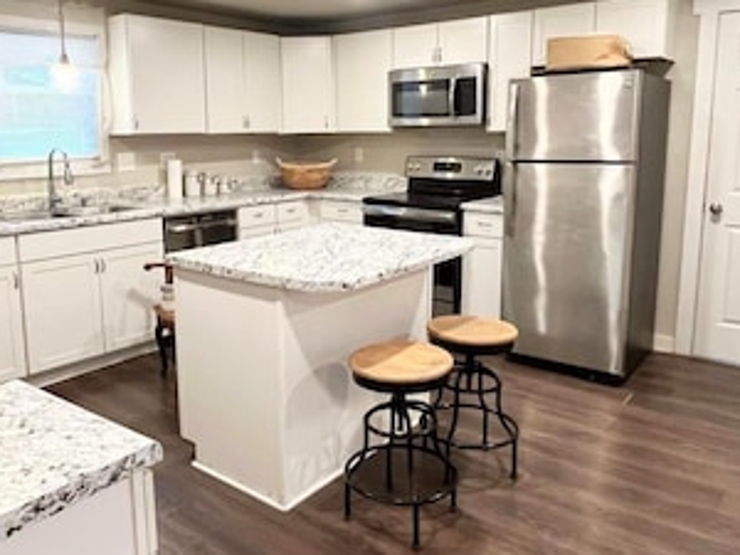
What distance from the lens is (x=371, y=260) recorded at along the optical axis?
246 centimetres

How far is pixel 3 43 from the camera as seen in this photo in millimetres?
3654

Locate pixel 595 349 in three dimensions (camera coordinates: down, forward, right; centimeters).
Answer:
(37, 378, 123)

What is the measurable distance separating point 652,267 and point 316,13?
3.00m

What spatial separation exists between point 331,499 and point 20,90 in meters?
3.03

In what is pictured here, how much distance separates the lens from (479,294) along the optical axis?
4.25 metres

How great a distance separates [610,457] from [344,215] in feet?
8.74

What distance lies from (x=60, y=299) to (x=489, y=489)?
2.43 m

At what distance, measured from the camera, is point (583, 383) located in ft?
12.5

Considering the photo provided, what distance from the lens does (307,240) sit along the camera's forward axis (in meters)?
2.82

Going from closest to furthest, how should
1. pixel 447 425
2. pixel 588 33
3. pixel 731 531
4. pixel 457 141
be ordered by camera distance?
pixel 731 531, pixel 447 425, pixel 588 33, pixel 457 141

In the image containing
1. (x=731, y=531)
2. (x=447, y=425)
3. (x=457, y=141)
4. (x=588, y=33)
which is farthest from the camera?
(x=457, y=141)

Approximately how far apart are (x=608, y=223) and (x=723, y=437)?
1158 mm

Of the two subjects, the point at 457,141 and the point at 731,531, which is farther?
the point at 457,141

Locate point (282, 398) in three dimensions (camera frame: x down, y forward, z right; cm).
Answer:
(43, 242, -33)

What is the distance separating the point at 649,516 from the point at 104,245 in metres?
2.99

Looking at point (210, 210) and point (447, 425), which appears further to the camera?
point (210, 210)

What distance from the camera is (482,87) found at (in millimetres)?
4352

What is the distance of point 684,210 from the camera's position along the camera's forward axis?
4.06m

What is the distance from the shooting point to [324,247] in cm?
267

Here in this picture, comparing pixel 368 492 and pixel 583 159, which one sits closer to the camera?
pixel 368 492

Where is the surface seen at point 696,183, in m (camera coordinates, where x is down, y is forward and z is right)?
(-0.57, 3.98, 1.89)

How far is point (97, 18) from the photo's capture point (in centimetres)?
403
